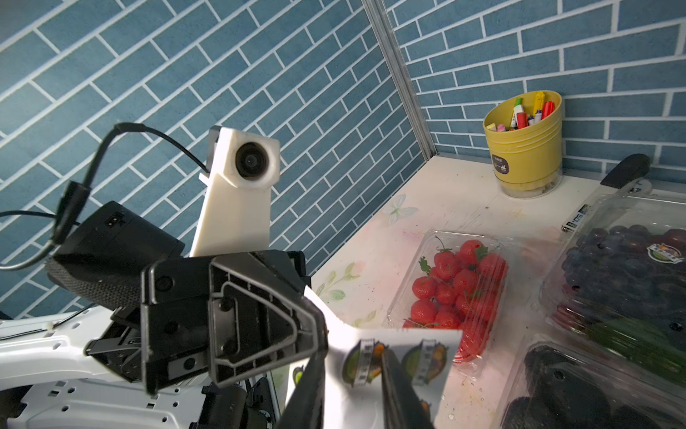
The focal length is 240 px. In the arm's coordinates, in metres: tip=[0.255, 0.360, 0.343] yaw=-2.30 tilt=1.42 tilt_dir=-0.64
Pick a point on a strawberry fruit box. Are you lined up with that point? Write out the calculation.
Strawberry fruit box: at (448, 294)
Where the gripper would land if it went straight down: (347, 359)
Offset right in the image ~ 0.032 m
Offset up in the image ~ 0.208 m
Image right, in the arm's axes = (cos(yaw), sin(yaw)) = (cos(-2.30), sin(-2.30)) = (-0.666, -0.746)
Image up, in the arm's axes = (-sin(yaw), cos(yaw)) = (0.746, -0.666)
Move = offset right * image right + offset up * image up = 0.032 * (-0.666, -0.746) + 0.208 * (0.746, -0.666) = (0.134, -0.162) m
Goal = tip + move = (0.255, 0.360) + (0.134, -0.162) = (0.389, 0.198) m
Distance to move = sqrt(0.134**2 + (-0.162)**2) = 0.210 m
Lined up (within 0.02 m)? 0.210 >= 0.02, so no
